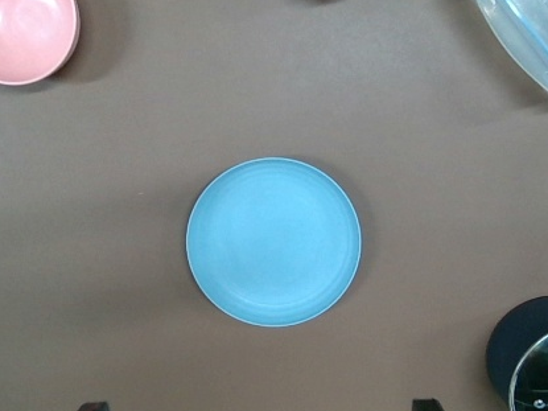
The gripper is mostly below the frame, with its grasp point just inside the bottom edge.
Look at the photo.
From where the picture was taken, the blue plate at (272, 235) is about 0.607 m away.
